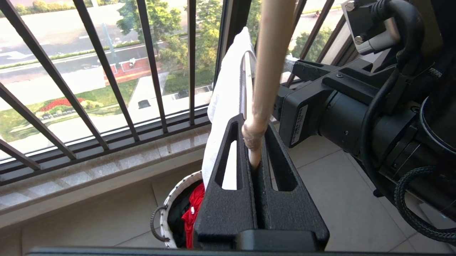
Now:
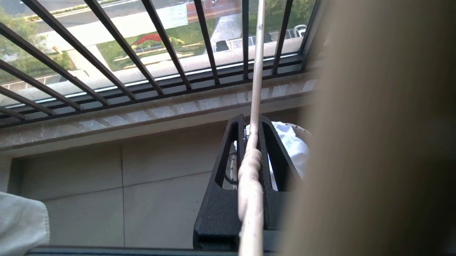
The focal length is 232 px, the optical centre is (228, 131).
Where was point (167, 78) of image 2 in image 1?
[81, 141]
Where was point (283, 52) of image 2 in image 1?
[196, 105]
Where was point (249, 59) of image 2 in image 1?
[166, 114]
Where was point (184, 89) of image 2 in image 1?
[100, 151]
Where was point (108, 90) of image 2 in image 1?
[3, 163]
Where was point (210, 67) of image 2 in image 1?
[127, 125]
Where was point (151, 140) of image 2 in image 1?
[64, 214]
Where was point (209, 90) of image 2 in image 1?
[129, 148]
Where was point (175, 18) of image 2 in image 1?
[84, 83]
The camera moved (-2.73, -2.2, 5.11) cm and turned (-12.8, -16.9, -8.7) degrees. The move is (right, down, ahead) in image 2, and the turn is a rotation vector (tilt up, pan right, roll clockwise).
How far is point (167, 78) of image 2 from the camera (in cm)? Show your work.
Match in image 1: (81, 141)
Lens distortion: small
Corrected for the turn = (81, 141) rotated by (12.8, 16.9, 8.7) degrees = (165, 75)
Shift in y = 75 − 78 = -3 px, too small to triangulate
Depth ≈ 101.6 cm
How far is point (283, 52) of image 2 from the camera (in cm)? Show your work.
Match in image 1: (196, 105)
Lens distortion: small
Corrected for the turn = (196, 105) rotated by (12.8, 16.9, 8.7) degrees = (274, 50)
Shift in x = 274 − 283 = -9 px, too small to triangulate
Depth ≈ 97.1 cm
